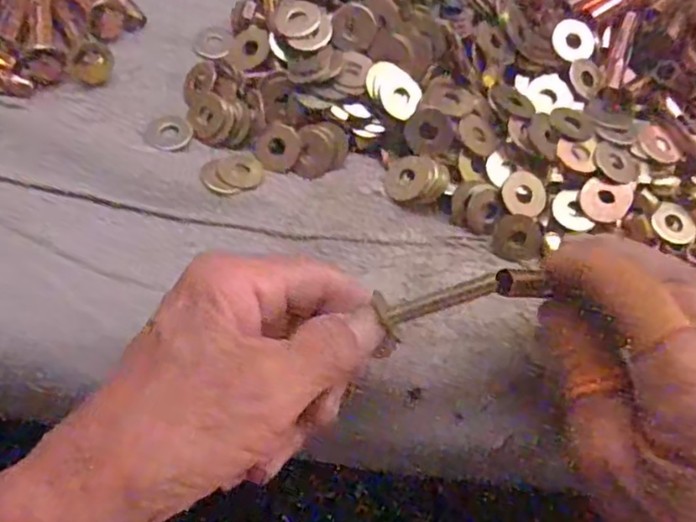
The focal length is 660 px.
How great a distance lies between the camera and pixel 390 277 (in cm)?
28.6

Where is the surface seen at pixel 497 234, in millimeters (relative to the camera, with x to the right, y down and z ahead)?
(67, -12, 294)

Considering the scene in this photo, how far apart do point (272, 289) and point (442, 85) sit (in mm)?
143

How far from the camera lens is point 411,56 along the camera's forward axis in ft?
0.980

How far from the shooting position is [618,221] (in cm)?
29.2

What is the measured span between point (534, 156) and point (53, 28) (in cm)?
23.5

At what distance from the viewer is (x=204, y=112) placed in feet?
1.020

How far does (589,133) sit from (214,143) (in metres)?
0.172

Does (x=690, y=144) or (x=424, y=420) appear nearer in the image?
(x=424, y=420)

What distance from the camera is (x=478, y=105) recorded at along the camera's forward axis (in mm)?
301

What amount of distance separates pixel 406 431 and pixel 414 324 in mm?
45

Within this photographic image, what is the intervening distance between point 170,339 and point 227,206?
10.7cm

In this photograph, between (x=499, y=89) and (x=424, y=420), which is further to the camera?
(x=499, y=89)

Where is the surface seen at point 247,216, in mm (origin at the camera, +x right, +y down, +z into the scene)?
(-44, -19, 289)

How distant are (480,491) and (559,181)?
0.459 feet

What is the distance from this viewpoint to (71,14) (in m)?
0.322

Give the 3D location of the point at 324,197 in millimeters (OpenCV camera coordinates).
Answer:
(-11, -29, 298)

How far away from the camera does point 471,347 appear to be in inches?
10.86

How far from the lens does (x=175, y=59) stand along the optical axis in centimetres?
32.7

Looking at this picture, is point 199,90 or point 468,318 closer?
point 468,318

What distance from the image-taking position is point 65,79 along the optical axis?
311 mm
